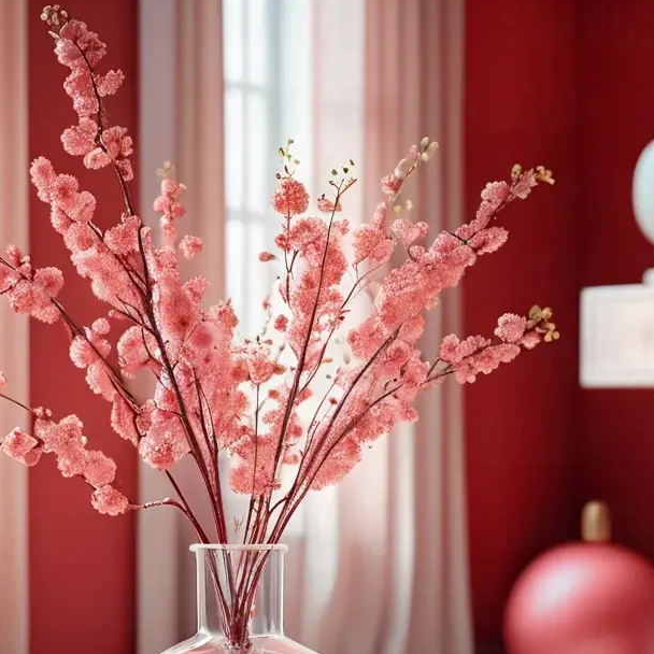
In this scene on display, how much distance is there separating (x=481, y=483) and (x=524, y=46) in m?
1.19

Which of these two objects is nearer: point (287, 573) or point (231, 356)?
point (231, 356)

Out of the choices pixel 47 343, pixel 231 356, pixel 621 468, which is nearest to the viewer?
pixel 231 356

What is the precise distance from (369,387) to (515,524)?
2772 mm

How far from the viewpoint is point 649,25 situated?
524 cm

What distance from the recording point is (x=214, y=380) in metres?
2.42

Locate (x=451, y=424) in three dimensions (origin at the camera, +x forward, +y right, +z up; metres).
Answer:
(4.88, 0.31, -0.25)

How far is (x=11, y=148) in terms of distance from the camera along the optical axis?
13.5 ft

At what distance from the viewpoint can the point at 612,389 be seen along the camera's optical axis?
17.4 ft

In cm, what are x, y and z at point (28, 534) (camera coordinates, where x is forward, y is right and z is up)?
(417, -64, -45)

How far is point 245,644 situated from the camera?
8.08 ft

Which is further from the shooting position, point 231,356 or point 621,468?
point 621,468

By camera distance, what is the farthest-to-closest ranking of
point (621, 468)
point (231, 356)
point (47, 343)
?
1. point (621, 468)
2. point (47, 343)
3. point (231, 356)

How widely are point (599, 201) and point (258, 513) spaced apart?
3.01 meters

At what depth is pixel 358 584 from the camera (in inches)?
184

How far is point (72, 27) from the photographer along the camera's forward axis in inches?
93.0

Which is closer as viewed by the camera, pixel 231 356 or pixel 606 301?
pixel 231 356

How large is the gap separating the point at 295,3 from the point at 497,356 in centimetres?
241

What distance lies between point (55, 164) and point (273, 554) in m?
1.96

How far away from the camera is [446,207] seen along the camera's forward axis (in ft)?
16.1

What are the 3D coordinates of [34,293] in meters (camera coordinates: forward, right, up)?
(2.36, -0.35, 0.04)

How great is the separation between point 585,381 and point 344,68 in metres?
0.96

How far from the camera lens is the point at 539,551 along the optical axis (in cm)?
525
